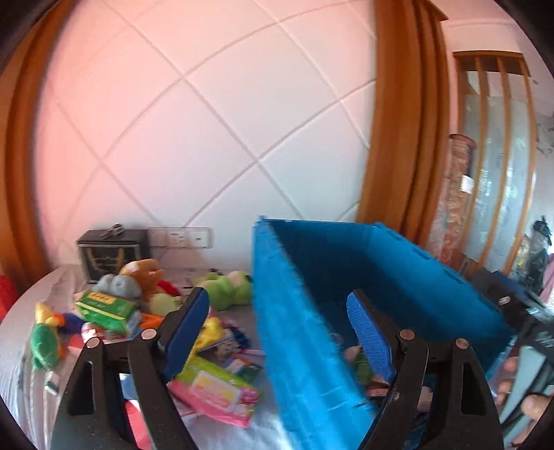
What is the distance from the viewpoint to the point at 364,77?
0.677 metres

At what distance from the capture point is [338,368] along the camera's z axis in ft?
0.528

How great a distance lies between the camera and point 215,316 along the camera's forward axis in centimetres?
47.2

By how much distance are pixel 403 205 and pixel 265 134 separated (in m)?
0.638

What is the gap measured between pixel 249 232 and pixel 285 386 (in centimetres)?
62.0

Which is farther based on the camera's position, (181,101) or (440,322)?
(181,101)

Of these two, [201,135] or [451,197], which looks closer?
[201,135]

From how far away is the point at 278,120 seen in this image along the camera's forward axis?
68.3cm

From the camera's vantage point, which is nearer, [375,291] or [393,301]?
[393,301]

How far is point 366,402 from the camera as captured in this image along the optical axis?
122 millimetres

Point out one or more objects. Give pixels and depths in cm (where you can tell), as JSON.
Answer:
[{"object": "rolled rug", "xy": [457, 194]}, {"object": "open blue bin", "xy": [398, 263], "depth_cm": 52.6}, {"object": "green box", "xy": [107, 308], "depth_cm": 31.2}, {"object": "green frog plush", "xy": [229, 287], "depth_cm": 57.7}, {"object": "pink tissue pack", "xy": [215, 391], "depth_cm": 31.4}, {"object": "black box", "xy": [107, 253], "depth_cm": 54.5}]

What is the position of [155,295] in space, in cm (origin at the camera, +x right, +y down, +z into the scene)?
(-28.1, 14.2, 42.6)

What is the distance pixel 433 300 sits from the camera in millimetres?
393

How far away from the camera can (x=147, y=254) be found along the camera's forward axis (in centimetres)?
66.8

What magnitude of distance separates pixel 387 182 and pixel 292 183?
0.401m

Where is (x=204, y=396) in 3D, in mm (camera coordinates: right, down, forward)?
(-135, 307, 299)

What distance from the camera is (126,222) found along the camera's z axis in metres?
0.656

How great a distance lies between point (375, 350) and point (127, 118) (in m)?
0.842
